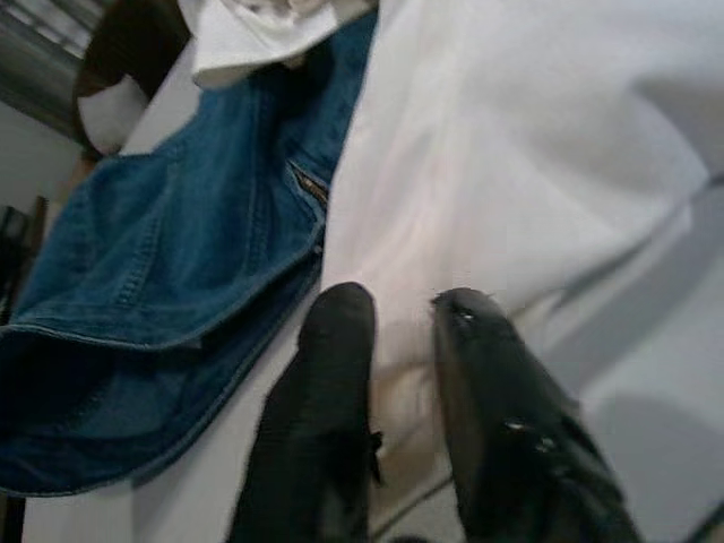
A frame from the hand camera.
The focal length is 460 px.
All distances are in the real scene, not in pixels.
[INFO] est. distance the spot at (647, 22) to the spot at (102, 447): 29.4 centimetres
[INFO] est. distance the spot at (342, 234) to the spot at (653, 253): 9.3 centimetres
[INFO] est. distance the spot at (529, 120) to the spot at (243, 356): 16.8 centimetres
